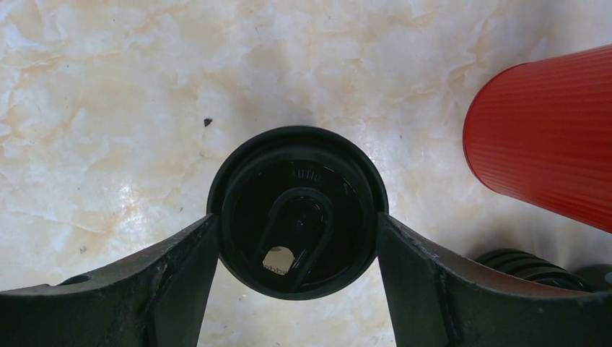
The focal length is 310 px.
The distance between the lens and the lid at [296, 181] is 14.4 cm.
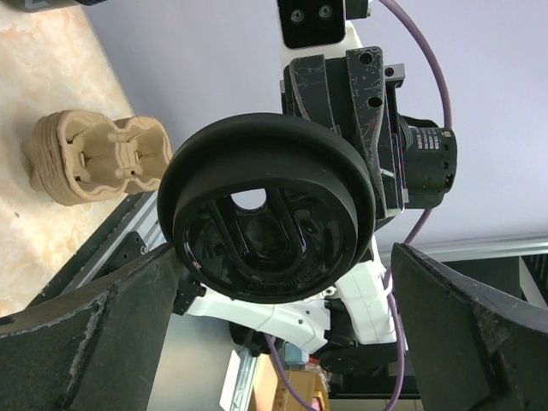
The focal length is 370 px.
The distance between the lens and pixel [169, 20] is 62.3 cm.
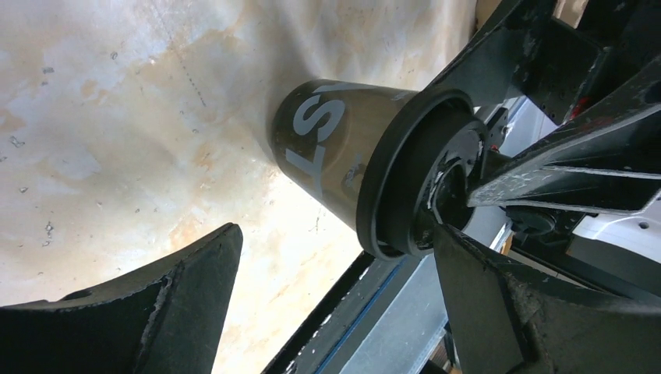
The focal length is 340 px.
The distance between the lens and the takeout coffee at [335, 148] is 16.2 cm.
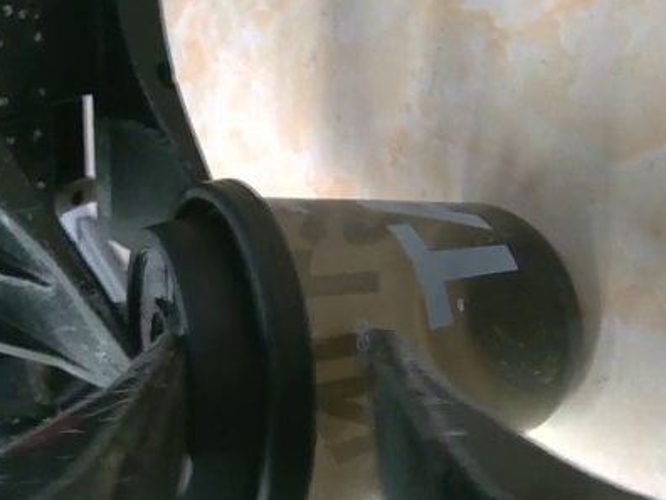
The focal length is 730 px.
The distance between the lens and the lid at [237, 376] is 13.6 cm.
